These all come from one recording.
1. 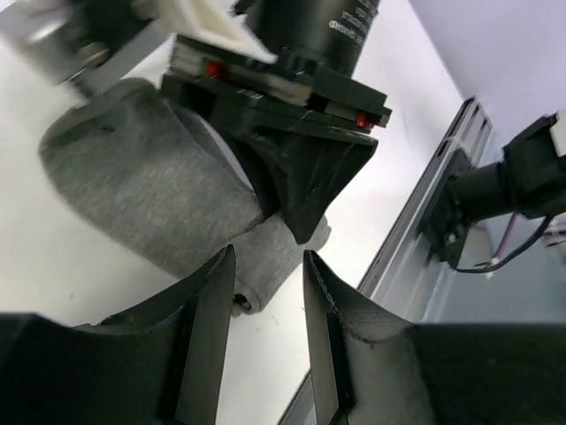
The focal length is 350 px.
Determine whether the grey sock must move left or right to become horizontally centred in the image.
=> right
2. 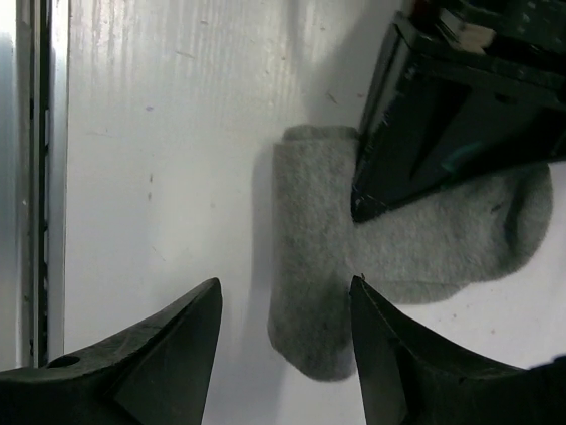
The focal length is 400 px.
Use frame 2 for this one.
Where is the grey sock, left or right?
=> right
